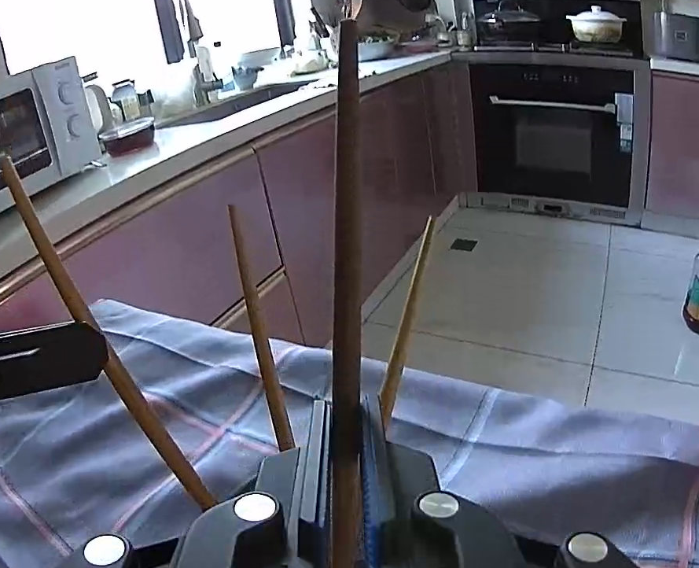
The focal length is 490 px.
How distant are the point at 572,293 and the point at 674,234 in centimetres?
76.6

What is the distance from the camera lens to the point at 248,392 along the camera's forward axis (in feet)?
1.23

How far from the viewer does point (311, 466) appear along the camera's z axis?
0.09 meters

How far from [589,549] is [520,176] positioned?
7.566ft

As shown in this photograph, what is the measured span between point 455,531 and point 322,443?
0.04 metres

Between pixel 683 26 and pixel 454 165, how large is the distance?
130.0 centimetres

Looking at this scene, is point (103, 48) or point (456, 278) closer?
point (103, 48)

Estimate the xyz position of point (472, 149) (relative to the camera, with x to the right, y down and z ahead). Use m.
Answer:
(0.590, -0.646, 2.214)

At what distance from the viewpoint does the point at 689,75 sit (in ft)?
4.81

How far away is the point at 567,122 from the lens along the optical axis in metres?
1.90

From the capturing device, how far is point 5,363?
97 millimetres

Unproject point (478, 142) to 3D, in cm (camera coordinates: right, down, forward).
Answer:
(61.3, -67.1, 217.3)

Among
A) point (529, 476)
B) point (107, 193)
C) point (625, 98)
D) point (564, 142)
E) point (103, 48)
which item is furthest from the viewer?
point (564, 142)

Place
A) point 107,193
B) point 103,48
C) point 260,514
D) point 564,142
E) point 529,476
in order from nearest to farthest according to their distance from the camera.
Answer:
point 260,514 < point 529,476 < point 107,193 < point 103,48 < point 564,142

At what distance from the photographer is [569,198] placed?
81.87 inches

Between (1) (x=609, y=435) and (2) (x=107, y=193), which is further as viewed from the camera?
(2) (x=107, y=193)

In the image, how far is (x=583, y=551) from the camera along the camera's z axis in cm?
6.2

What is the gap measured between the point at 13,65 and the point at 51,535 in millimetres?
1336

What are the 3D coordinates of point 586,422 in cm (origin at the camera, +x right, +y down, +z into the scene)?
(15.7, 9.1, 28.3)

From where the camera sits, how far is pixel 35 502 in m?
0.29

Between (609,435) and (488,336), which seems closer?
(609,435)

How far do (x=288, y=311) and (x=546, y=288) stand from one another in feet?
3.28

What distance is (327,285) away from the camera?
138.8 centimetres
